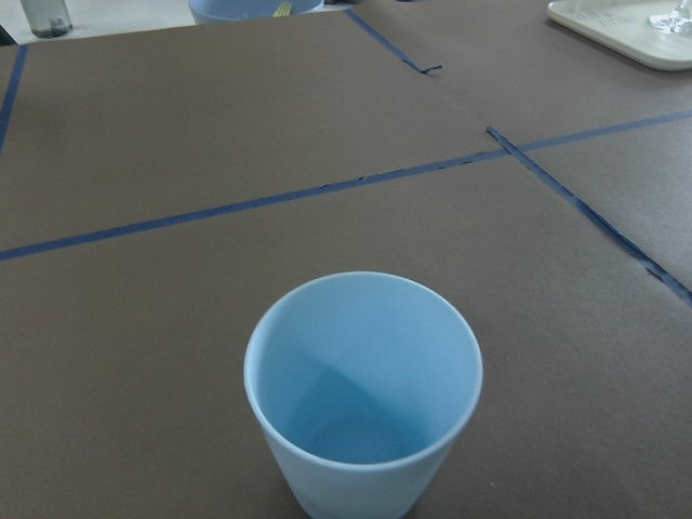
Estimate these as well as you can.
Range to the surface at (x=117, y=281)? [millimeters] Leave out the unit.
299
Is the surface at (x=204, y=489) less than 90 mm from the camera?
nope
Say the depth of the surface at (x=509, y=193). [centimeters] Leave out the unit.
36.9
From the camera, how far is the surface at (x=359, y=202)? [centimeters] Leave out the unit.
35.7
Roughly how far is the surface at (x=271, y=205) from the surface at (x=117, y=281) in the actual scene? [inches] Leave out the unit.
4.4
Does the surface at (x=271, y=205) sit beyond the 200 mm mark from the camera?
yep
